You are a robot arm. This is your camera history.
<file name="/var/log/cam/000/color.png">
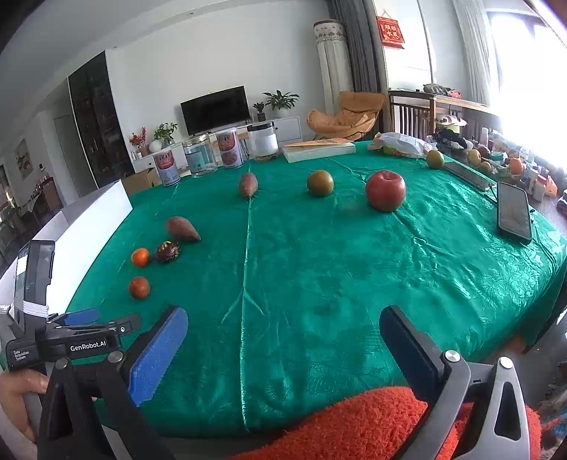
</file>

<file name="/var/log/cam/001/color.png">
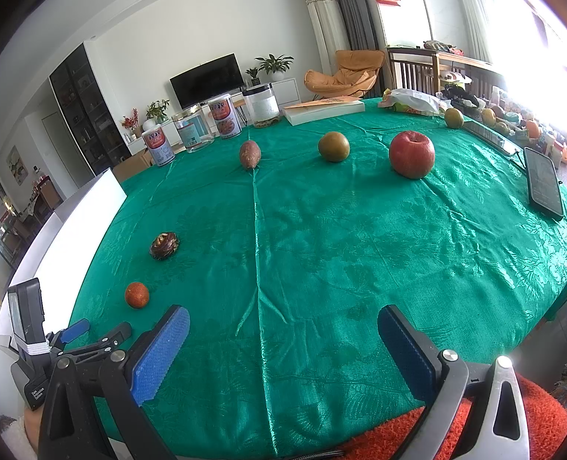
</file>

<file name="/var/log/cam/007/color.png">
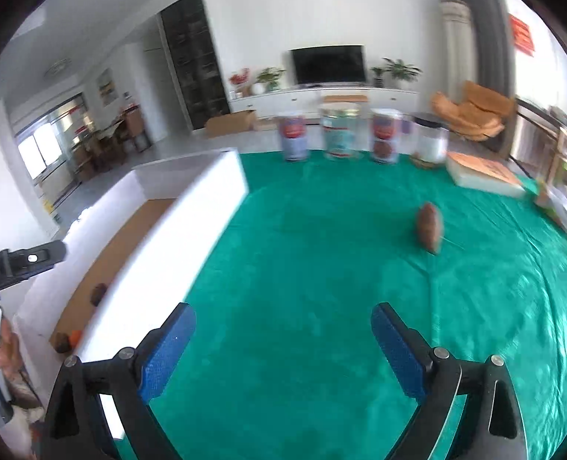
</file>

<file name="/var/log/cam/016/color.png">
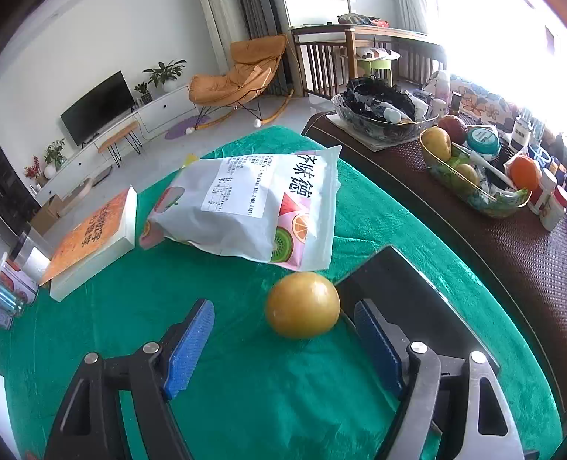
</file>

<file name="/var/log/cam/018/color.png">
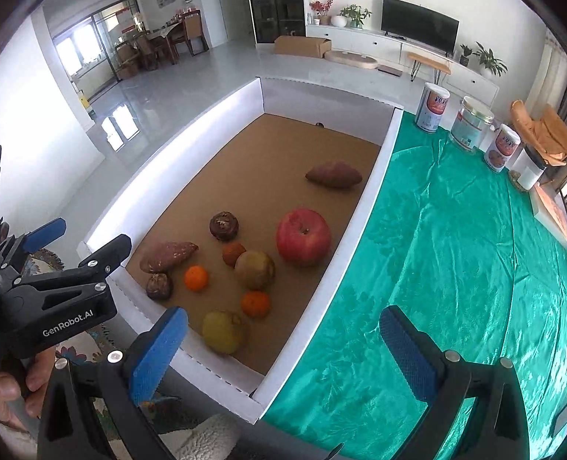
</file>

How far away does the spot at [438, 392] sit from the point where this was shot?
4.5 centimetres
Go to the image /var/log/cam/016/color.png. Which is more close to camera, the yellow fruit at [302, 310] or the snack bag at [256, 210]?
the yellow fruit
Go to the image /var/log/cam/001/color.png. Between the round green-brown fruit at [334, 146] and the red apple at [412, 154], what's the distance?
12.0 centimetres
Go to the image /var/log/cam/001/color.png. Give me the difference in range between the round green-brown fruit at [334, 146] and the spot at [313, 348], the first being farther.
16.9 centimetres
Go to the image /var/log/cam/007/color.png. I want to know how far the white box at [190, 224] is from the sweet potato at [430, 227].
32.3 centimetres
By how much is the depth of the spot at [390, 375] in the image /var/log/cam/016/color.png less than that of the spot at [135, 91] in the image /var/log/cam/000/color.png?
219.5 centimetres
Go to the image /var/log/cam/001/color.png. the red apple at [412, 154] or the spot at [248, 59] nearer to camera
the red apple at [412, 154]
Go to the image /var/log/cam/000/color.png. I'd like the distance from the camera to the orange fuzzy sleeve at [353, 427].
9.1 centimetres
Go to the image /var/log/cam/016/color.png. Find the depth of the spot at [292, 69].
171.1 centimetres
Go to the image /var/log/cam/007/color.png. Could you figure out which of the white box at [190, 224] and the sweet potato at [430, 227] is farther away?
the white box
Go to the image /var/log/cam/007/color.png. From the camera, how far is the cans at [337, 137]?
45.5 centimetres
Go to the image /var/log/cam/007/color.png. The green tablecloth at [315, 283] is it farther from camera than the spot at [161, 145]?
nope
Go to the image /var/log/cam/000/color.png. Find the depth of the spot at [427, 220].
30.9 centimetres
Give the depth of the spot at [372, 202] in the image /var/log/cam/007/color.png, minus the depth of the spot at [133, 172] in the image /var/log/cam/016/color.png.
-128.0 centimetres
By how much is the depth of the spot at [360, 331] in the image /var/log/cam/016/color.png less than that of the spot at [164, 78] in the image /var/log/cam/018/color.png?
231.4 centimetres
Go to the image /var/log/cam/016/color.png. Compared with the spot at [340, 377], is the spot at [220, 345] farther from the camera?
yep
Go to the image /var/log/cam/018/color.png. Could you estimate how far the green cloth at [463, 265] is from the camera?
27.3 centimetres
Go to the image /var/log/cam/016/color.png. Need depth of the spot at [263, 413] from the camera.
12.5 centimetres
